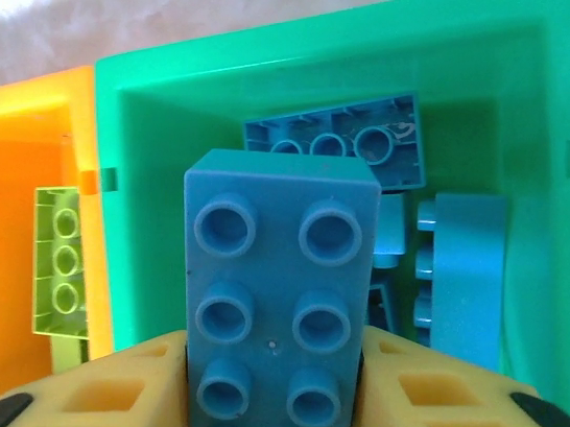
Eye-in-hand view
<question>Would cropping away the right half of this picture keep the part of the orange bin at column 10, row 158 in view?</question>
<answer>Yes.</answer>
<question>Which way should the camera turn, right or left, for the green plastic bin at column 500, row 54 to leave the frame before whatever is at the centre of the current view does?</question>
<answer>Left.</answer>
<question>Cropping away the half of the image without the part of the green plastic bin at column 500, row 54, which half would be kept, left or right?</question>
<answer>Right.</answer>
